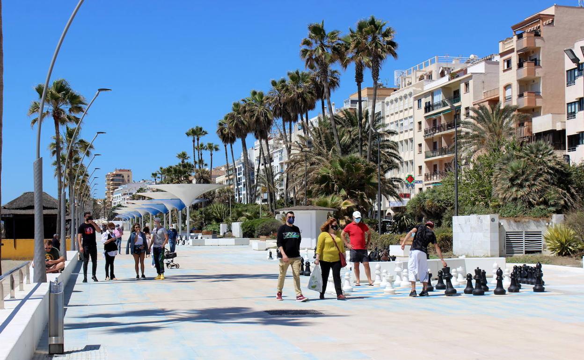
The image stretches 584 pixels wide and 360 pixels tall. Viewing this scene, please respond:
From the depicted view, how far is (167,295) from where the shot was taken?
14.3 metres

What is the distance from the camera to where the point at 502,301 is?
12688mm

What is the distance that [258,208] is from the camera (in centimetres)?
7581

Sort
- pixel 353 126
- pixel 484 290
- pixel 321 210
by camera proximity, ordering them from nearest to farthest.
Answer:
pixel 484 290 → pixel 321 210 → pixel 353 126

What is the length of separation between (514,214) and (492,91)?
104 feet

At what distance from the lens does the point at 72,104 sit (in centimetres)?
4338

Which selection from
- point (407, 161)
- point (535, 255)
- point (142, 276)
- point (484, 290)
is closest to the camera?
point (484, 290)

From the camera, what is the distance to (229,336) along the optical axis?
8555 millimetres

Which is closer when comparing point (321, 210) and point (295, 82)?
point (321, 210)

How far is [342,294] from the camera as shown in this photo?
13.0m

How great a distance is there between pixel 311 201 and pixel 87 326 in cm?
3106

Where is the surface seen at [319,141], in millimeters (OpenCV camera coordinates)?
(2594, -3597, 59750)

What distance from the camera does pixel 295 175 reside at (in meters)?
61.5

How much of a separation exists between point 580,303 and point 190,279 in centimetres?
1069

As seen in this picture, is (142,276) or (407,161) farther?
(407,161)

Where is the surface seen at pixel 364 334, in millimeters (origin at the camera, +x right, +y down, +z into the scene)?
(990, 2098, 8727)

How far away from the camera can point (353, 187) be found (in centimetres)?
3916

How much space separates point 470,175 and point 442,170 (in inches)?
1134

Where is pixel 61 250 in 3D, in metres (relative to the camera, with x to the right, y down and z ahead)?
(-9.83, 3.00, 27.36)

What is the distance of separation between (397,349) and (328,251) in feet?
17.3

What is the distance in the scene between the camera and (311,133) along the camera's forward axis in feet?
200

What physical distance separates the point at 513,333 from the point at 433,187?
43.2m
